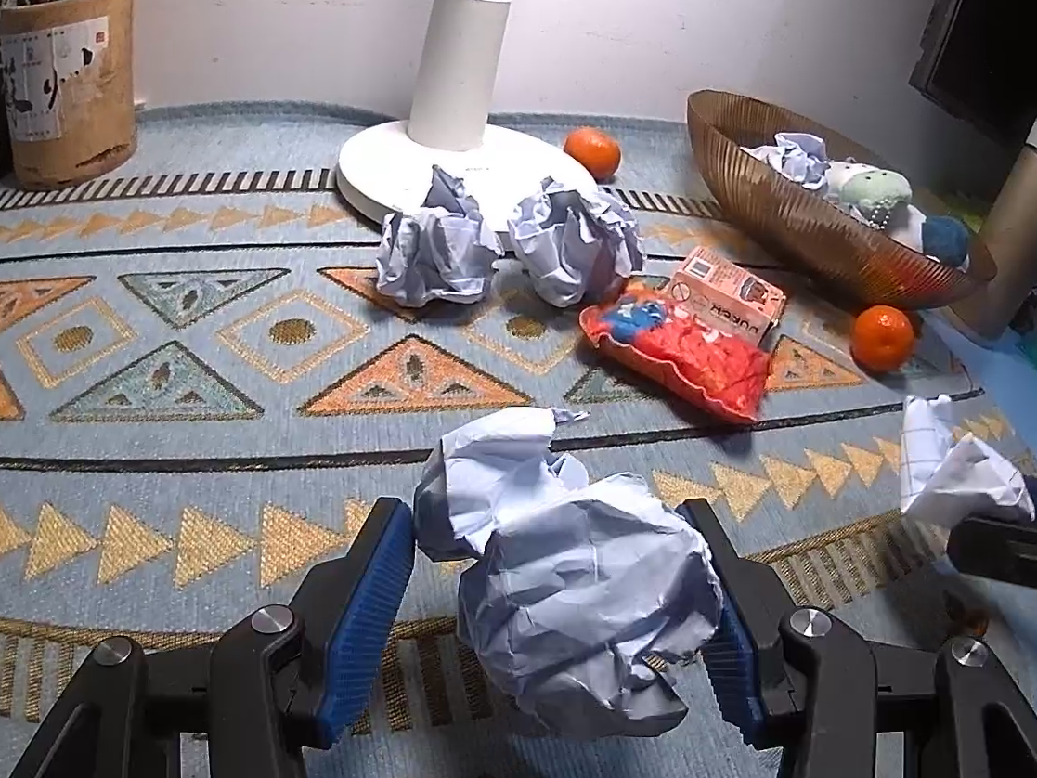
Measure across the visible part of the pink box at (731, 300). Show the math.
Physical span ~ 5.9 cm
Endpoints: (678, 269), (778, 327)
Apparent span = sqrt((778 - 678)**2 + (327 - 269)**2) = 116 px
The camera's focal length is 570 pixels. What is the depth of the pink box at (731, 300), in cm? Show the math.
Depth = focal length * physical span / apparent span = 570 * 5.9 / 116 = 29.0 cm
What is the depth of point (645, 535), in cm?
9.3
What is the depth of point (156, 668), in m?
0.064
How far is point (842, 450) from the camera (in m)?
0.240
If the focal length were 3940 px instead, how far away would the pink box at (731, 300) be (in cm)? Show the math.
Depth = focal length * physical span / apparent span = 3940 * 5.9 / 116 = 200.4 cm
